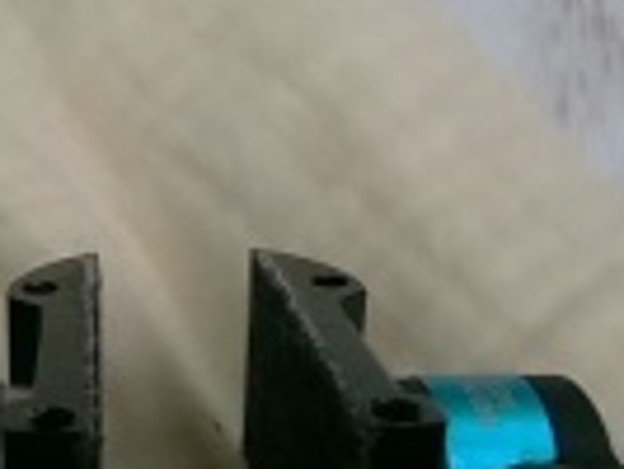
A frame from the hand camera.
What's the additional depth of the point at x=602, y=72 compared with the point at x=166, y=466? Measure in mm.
54 millimetres
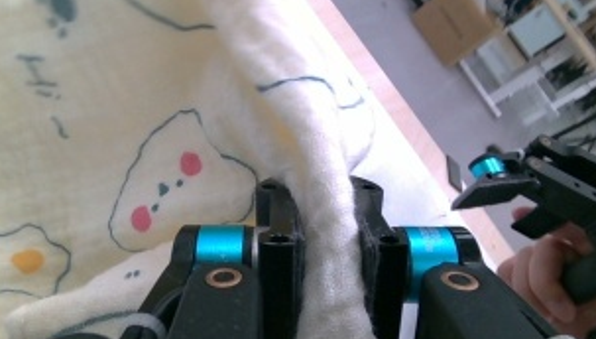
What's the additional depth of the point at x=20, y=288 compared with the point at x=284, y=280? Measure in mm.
41 millimetres
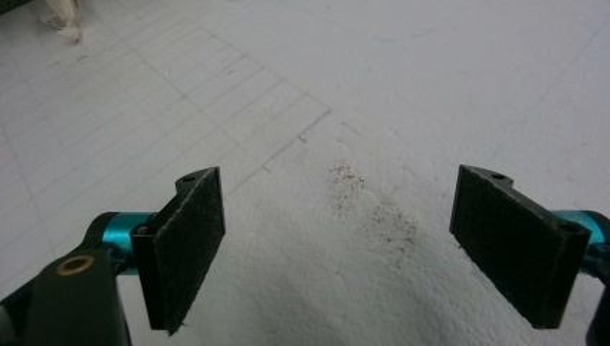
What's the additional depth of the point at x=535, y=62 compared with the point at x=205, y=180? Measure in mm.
80 millimetres
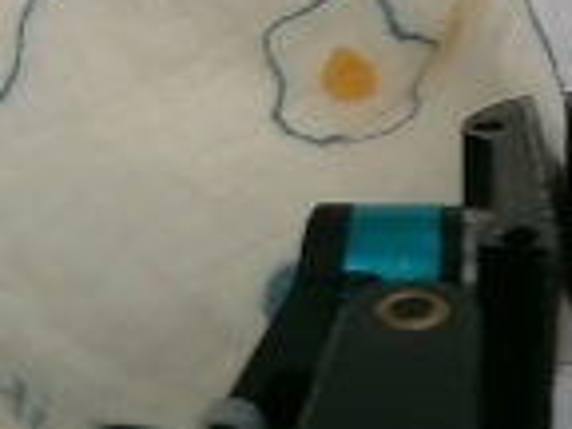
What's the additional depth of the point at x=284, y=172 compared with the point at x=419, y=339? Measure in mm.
63 millimetres
